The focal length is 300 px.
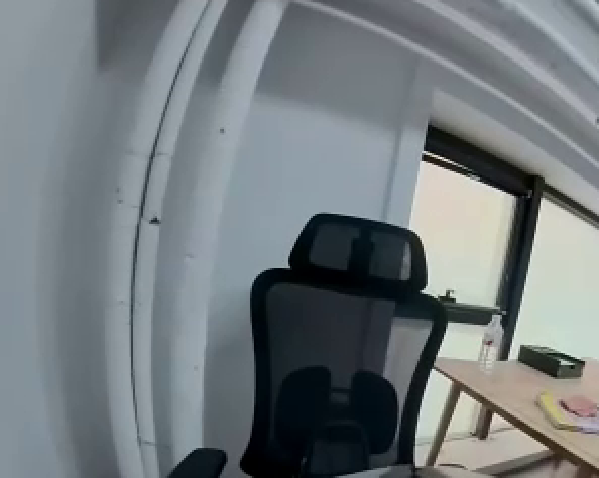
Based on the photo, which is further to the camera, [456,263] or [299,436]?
[456,263]

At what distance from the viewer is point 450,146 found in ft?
4.798

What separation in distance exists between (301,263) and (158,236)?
362 mm

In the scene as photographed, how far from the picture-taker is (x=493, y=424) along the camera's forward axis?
145.8cm

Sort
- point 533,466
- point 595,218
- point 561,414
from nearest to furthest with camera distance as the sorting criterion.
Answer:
1. point 561,414
2. point 533,466
3. point 595,218

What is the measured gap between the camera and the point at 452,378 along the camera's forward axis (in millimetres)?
857

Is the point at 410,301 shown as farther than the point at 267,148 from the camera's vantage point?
No

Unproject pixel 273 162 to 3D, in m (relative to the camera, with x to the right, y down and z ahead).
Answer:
(-0.089, -0.250, 1.060)

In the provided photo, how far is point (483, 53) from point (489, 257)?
1071 millimetres

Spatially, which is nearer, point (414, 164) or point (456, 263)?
point (414, 164)

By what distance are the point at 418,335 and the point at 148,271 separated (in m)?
0.720

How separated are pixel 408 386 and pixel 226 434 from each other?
2.310 ft

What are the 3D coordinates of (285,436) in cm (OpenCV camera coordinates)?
(-6.7, 50.0, 70.4)

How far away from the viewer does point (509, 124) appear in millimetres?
1190

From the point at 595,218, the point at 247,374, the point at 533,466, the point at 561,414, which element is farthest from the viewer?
the point at 595,218

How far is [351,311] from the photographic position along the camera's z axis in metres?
0.792

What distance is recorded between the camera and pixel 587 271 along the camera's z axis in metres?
1.649

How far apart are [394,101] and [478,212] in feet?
2.737

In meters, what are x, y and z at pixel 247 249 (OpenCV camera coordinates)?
(-0.169, 0.030, 1.038)

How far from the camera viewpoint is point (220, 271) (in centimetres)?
102.5

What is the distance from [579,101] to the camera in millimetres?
1051

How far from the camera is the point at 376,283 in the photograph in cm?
80.6

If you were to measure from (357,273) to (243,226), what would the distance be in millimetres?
422
